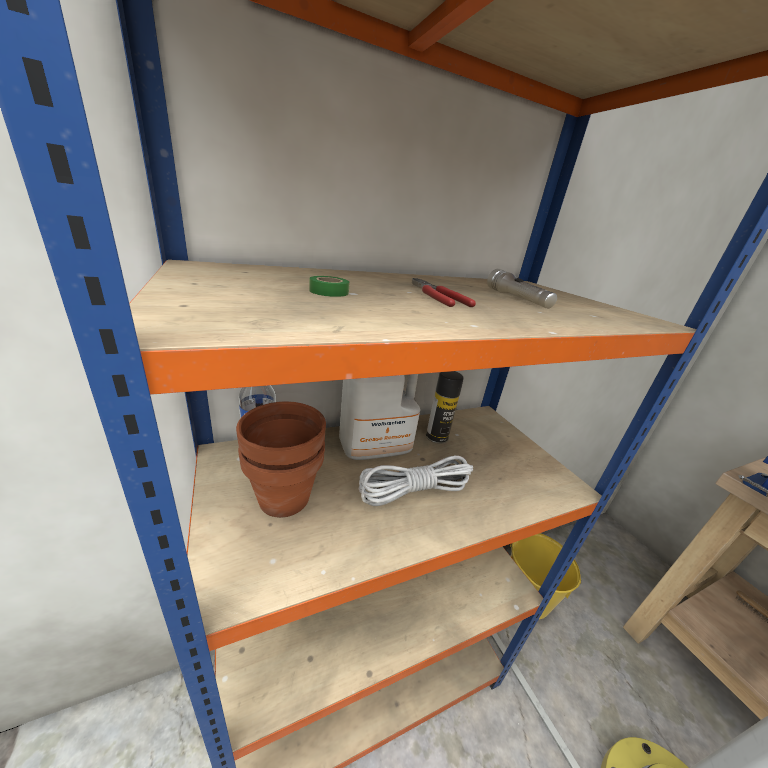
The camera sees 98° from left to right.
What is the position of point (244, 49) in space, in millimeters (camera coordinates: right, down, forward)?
(-222, -532, 524)

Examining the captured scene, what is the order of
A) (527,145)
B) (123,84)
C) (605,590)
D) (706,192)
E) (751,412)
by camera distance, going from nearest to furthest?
(123,84), (527,145), (706,192), (751,412), (605,590)

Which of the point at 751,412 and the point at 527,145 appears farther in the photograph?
the point at 751,412

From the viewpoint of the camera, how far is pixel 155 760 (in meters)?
0.96

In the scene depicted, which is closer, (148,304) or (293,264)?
(148,304)

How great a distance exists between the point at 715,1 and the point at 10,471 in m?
1.39

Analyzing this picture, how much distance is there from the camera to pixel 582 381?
1316mm

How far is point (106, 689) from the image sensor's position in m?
1.07

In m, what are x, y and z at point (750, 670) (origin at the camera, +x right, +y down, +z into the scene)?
(1.271, 0.994, 1.144)

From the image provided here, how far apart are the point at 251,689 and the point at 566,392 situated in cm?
133.6

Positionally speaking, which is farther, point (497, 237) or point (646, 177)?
point (646, 177)

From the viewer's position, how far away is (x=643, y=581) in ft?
5.51

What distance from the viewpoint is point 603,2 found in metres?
0.46

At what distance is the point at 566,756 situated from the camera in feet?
3.50

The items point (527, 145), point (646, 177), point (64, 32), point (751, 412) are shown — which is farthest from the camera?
point (751, 412)

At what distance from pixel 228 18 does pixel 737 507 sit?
1.80 m

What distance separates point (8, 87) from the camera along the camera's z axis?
179 millimetres

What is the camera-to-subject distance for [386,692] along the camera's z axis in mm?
1087

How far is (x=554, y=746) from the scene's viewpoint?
109.4cm

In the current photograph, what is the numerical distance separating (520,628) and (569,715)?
42.0 cm

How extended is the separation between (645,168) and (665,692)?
1860 mm

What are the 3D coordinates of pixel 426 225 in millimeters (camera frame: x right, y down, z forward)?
(100, -371, 772)

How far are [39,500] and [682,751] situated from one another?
206.6 centimetres
